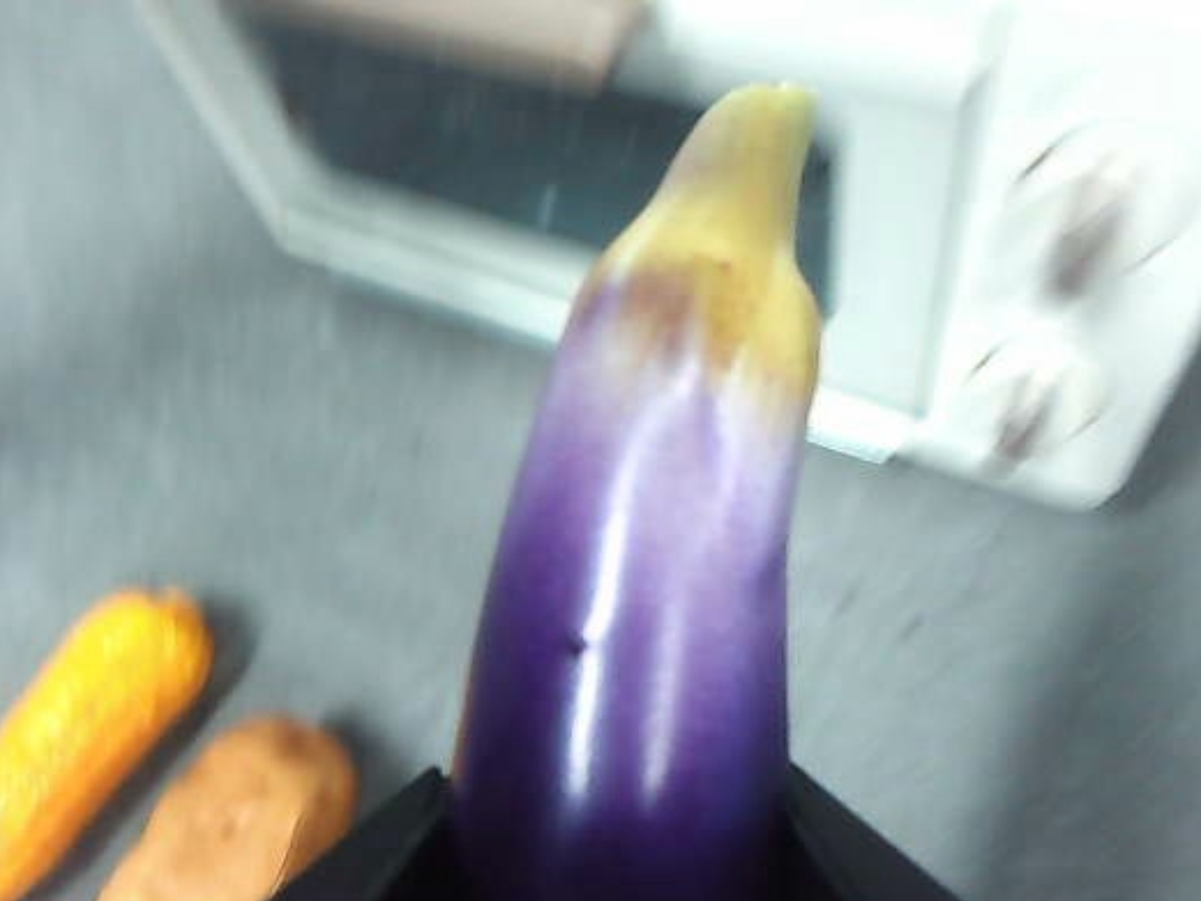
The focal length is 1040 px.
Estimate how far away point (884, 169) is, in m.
0.27
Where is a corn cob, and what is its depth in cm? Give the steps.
Position in the image: (61, 756)
Opposite edges: (1, 722), (103, 809)
Apparent span = √((103 - 1)² + (809 - 722)²) = 134 px
True span ≈ 4.6 cm
Depth = focal length · true span / apparent span = 1040 · 4.6 / 134 = 35.7 cm
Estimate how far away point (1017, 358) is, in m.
0.30
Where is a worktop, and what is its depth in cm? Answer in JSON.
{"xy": [1045, 761], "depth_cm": 34.4}
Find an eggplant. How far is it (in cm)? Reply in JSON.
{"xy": [644, 692], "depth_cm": 9.2}
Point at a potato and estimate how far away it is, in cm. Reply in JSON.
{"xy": [227, 844], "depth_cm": 32.5}
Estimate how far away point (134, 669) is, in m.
0.38
